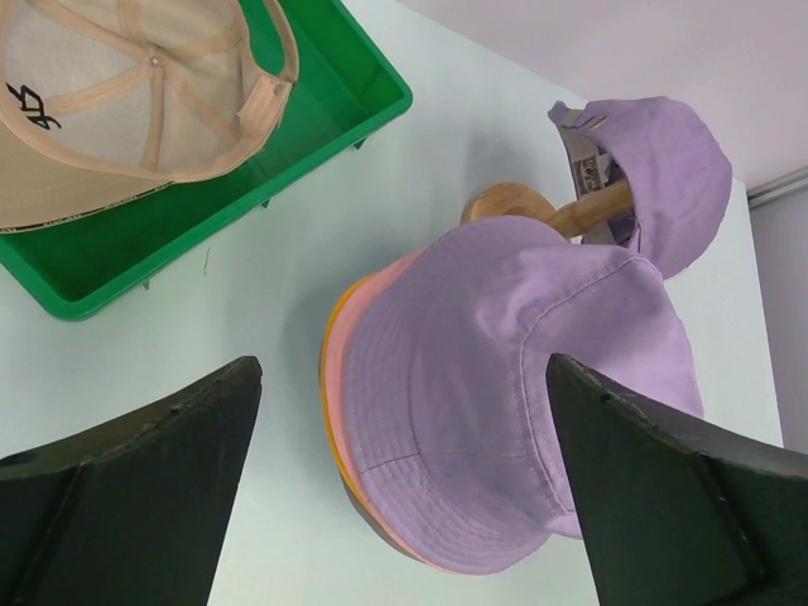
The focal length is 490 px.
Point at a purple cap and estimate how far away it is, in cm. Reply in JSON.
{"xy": [452, 442], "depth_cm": 25.6}
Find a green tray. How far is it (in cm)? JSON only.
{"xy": [77, 265], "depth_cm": 38.2}
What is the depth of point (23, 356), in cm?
34.7
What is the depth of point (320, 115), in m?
0.515
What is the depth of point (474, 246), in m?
0.317
